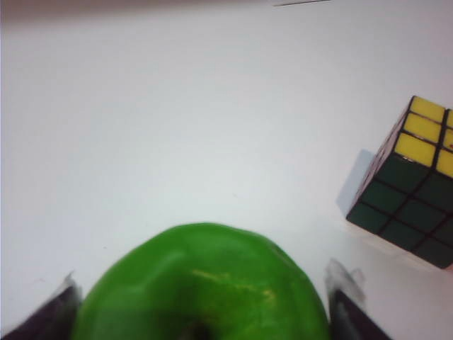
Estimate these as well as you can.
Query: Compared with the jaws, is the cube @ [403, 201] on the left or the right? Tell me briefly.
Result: The lateral correction needed for the cube @ [403, 201] is to the right.
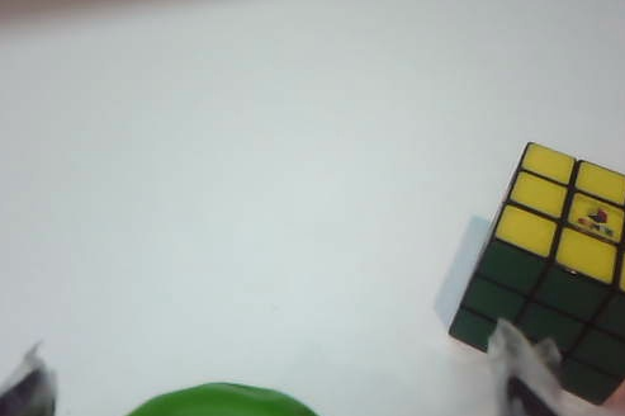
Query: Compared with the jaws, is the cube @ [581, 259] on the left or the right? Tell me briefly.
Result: The lateral correction needed for the cube @ [581, 259] is to the right.
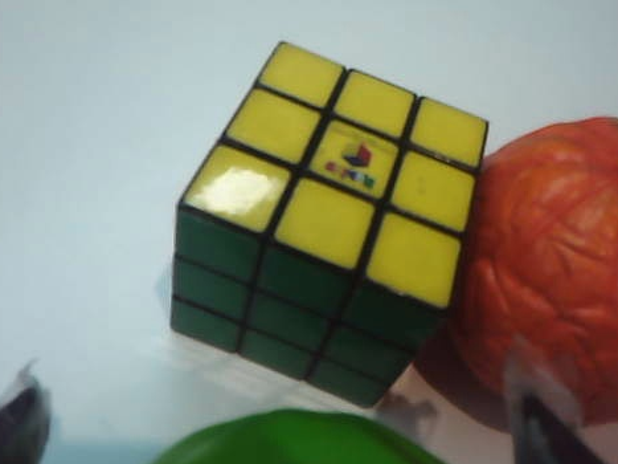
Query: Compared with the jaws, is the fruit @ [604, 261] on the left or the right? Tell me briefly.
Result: The lateral correction needed for the fruit @ [604, 261] is to the right.
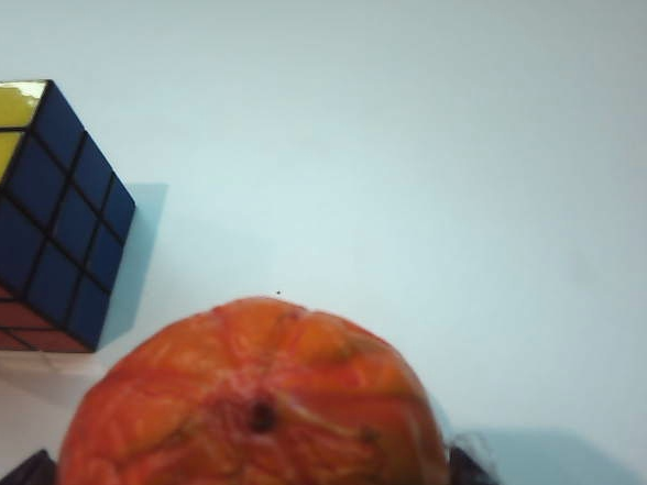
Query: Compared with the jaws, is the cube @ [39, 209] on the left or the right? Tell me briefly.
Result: The lateral correction needed for the cube @ [39, 209] is to the left.
